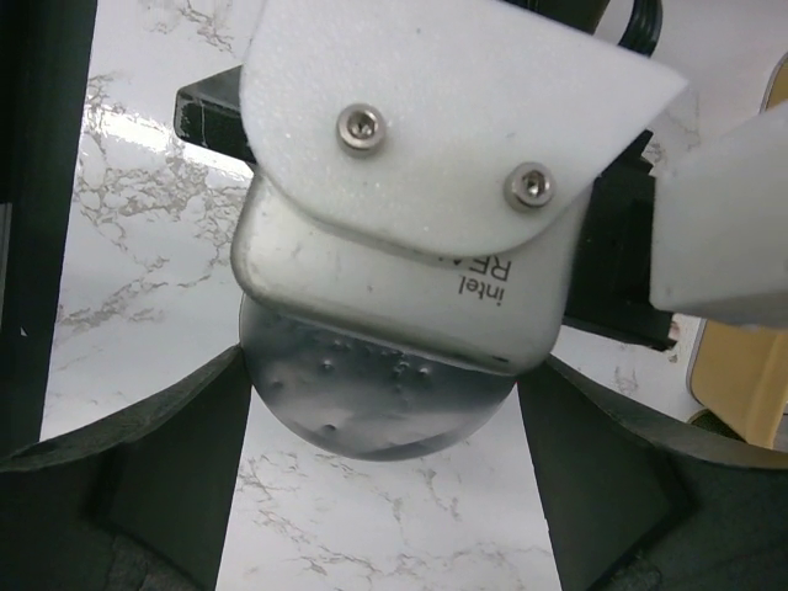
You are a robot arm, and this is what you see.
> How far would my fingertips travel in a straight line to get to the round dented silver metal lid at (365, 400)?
The separation between the fingertips and the round dented silver metal lid at (365, 400) measures 0.013 meters.
